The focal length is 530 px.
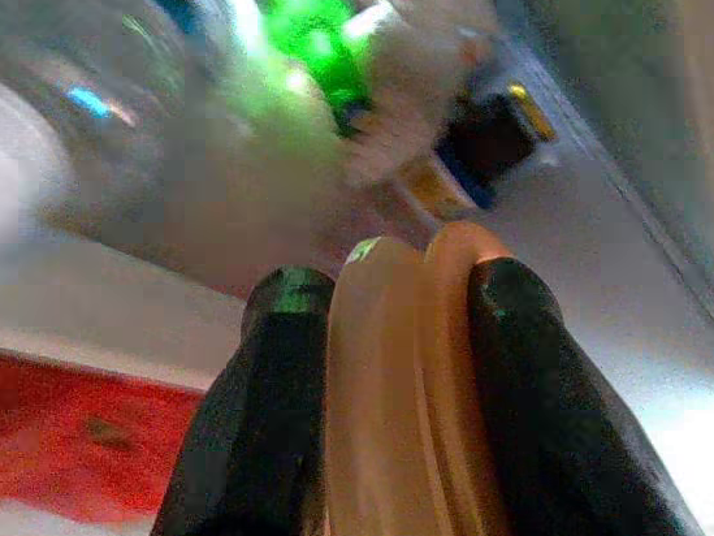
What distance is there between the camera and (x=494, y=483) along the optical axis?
0.065 metres

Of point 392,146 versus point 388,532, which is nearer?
point 388,532

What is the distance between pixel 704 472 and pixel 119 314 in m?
0.388

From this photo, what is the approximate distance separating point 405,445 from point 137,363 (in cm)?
8.4

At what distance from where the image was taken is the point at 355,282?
90 millimetres

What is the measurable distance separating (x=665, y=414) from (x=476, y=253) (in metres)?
0.352

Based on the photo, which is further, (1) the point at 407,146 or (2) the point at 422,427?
(1) the point at 407,146

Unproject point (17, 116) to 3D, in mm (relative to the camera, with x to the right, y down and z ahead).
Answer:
(-58, -26, 89)

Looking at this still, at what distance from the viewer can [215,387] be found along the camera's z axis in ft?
0.225

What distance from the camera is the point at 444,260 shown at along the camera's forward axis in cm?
9.3

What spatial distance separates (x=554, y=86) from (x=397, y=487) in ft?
1.548

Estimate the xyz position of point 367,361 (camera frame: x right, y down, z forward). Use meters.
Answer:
(0.001, 0.013, 0.076)

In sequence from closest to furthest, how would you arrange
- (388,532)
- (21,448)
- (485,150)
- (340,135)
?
(388,532) → (21,448) → (340,135) → (485,150)

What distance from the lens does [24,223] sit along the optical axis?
0.108 m

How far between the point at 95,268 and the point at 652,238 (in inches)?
16.15

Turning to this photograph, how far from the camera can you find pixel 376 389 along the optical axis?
73mm

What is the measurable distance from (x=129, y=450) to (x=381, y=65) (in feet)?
0.906

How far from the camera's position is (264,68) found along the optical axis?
34.5cm

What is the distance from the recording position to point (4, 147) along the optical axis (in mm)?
90

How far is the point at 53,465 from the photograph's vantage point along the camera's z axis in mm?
254

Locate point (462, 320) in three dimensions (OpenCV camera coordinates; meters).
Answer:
(0.017, 0.008, 0.084)

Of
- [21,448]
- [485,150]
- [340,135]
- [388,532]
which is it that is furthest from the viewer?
[485,150]
